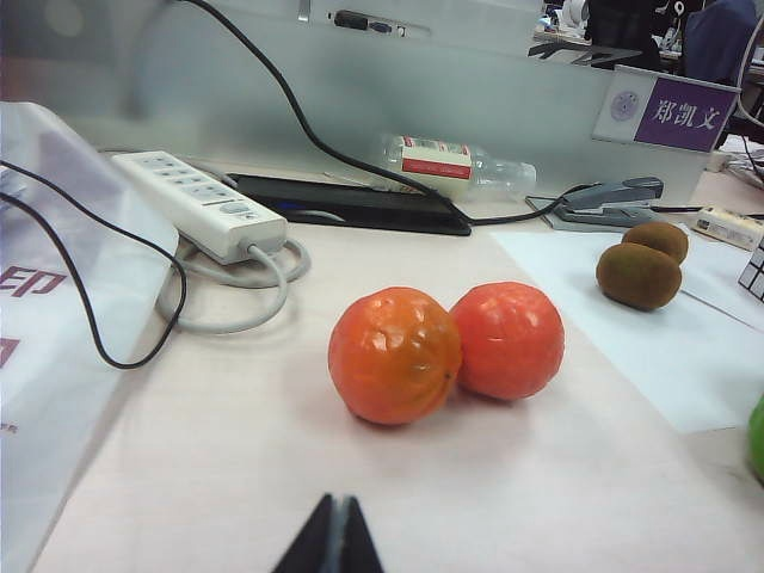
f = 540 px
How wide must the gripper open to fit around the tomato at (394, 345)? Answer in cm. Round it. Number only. 7
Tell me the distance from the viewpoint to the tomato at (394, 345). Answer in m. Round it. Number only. 0.28
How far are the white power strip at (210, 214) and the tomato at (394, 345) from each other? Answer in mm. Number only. 219
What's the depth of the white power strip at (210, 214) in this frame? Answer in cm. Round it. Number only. 42
